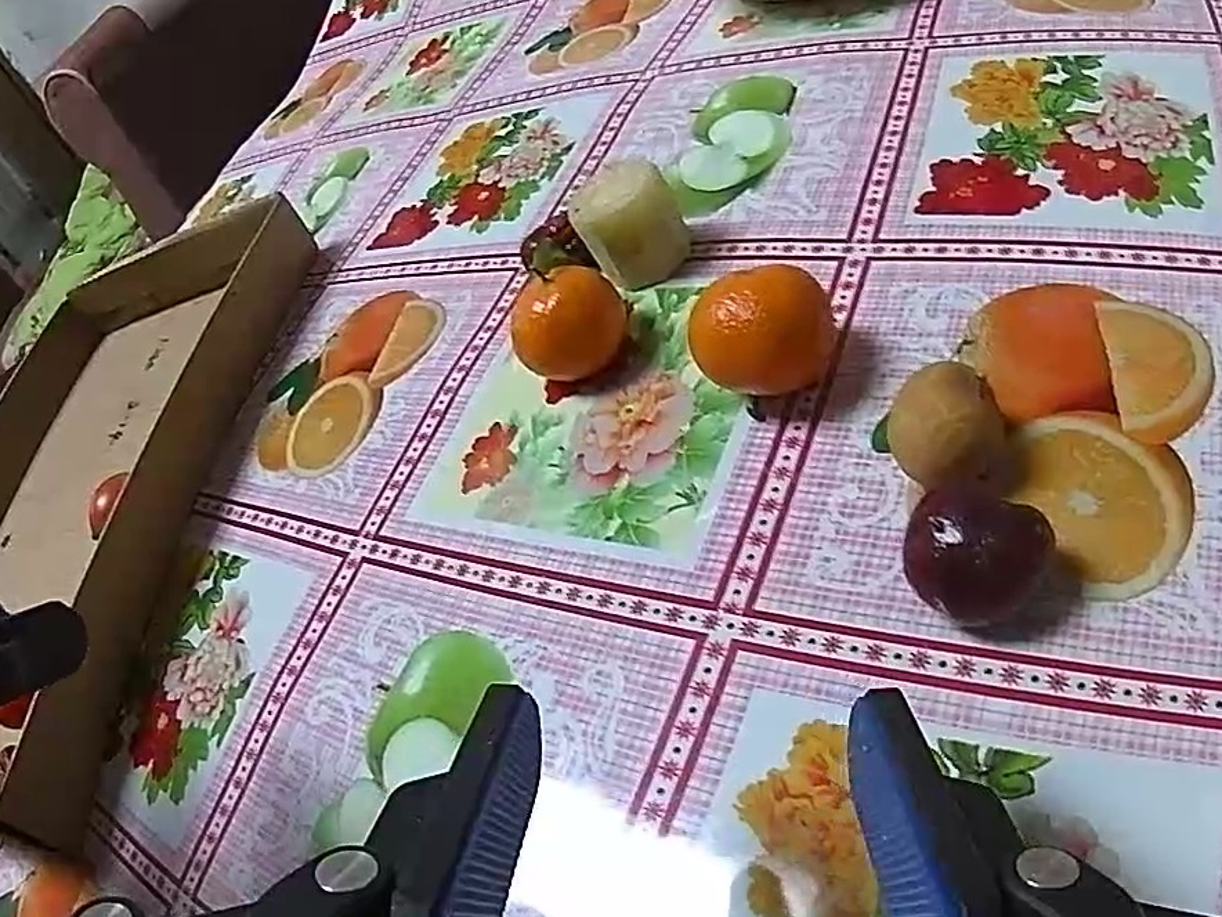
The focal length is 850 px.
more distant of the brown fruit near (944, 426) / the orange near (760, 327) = the orange
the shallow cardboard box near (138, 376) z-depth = 37 centimetres
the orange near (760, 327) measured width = 4 centimetres
